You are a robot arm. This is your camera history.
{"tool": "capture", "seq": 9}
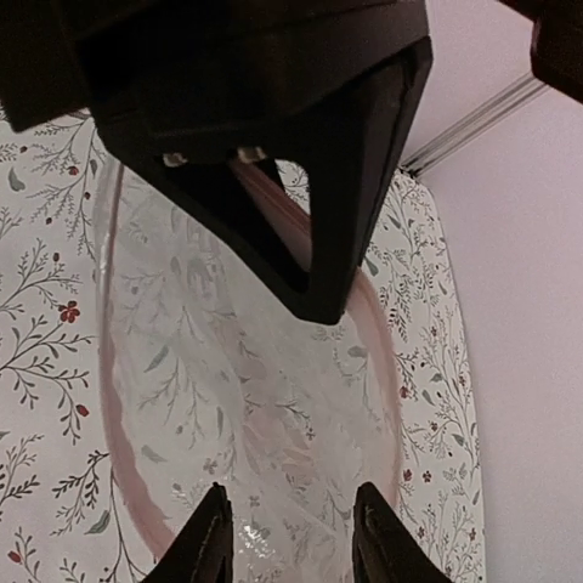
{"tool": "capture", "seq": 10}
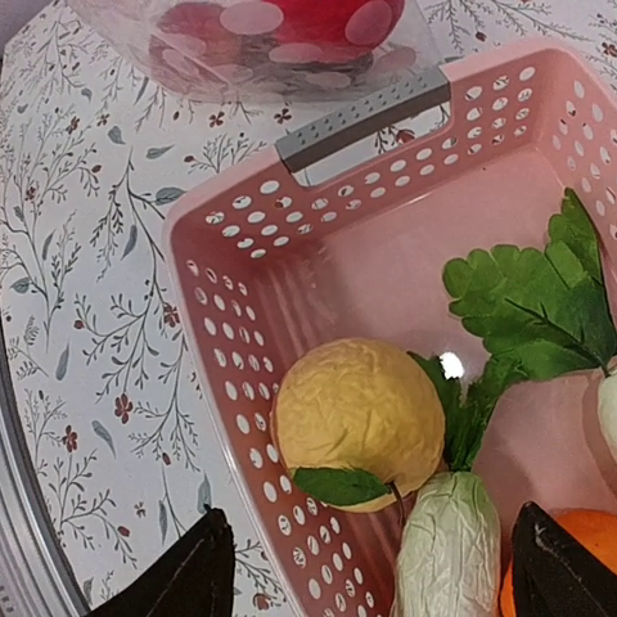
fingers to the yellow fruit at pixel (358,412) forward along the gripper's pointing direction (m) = 0.062
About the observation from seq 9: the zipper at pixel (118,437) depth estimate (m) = 0.300
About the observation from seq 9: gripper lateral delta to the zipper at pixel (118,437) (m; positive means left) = +0.136
